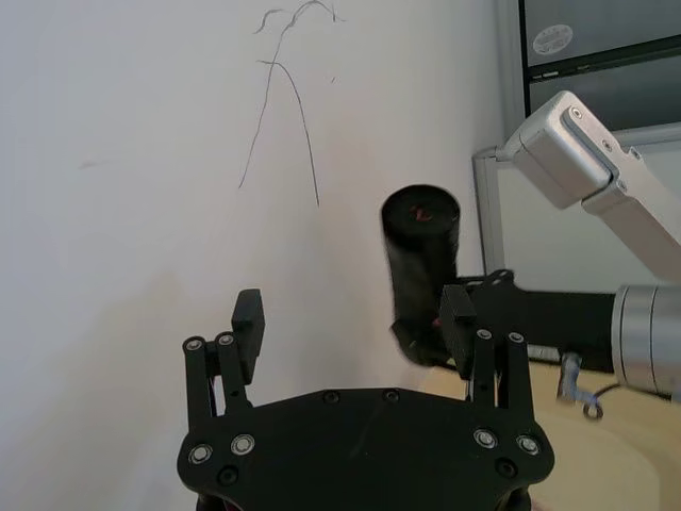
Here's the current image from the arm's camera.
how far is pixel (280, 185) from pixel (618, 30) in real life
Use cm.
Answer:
Around 70.1cm.
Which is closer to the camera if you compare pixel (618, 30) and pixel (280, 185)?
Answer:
Pixel (280, 185).
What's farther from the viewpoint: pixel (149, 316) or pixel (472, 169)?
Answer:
Pixel (472, 169) is further.
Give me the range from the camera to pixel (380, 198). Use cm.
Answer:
I'd estimate 37.8cm.
